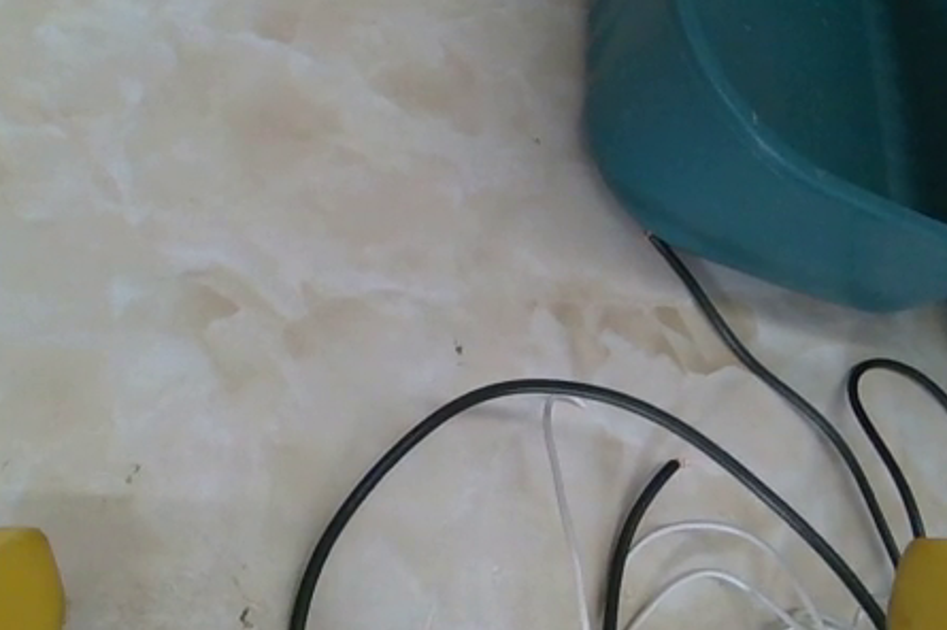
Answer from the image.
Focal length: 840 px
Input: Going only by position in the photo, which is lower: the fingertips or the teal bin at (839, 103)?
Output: The fingertips.
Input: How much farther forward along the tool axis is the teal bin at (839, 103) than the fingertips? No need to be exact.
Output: 25 cm.
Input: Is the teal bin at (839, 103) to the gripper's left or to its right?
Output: Right.
